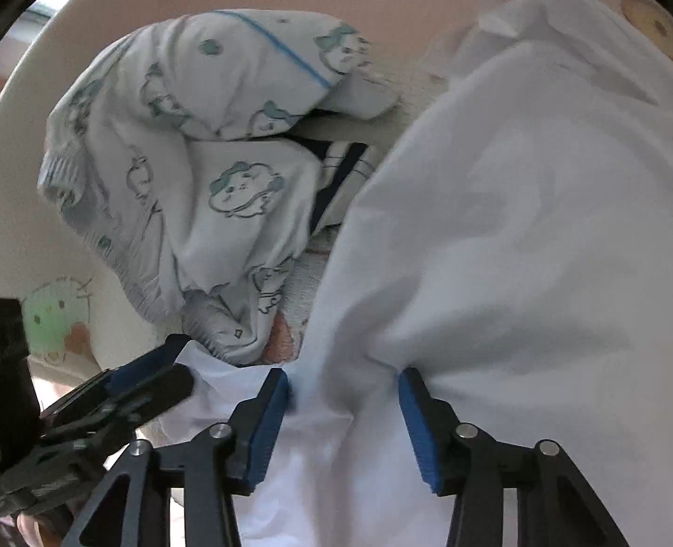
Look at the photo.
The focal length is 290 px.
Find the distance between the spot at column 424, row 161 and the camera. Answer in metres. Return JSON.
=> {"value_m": 0.10}
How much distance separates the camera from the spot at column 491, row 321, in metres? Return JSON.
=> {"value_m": 0.09}
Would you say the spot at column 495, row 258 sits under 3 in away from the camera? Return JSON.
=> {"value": false}
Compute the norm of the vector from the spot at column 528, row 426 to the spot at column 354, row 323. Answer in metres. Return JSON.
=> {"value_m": 0.09}
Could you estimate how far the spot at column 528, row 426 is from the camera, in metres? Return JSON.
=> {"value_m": 0.09}
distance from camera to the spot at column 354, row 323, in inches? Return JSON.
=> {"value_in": 4}
